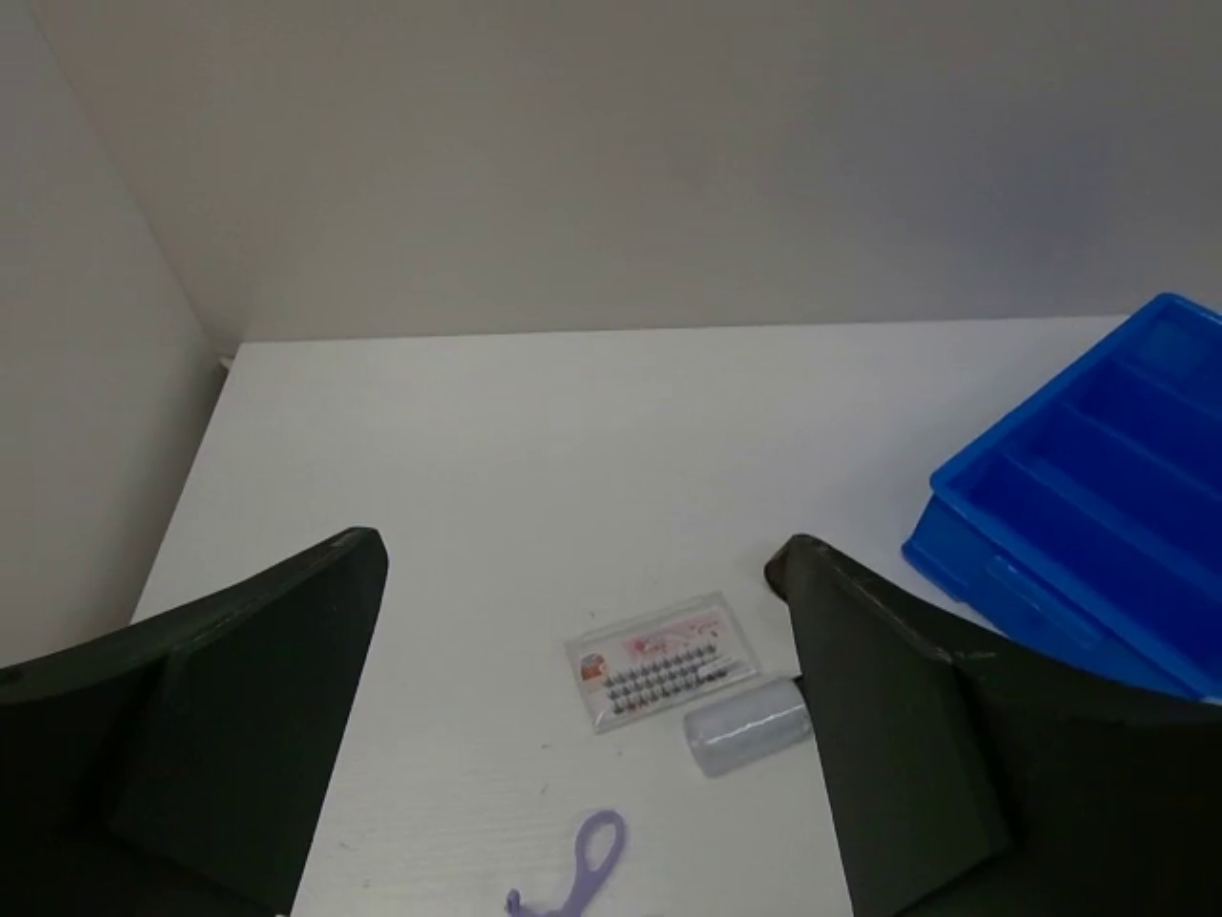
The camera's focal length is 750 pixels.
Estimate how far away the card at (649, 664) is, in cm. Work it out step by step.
Actual span: about 11.9 cm
Endpoints: (577, 689), (743, 633)
Span in the image = sqrt((743 - 577)^2 + (689 - 633)^2) = 175 px
Distance from the camera = focal length * actual span / span in the image = 750 * 11.9 / 175 = 51.0 cm
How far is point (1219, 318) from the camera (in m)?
0.615
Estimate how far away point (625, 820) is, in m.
0.437
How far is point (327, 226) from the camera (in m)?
0.634
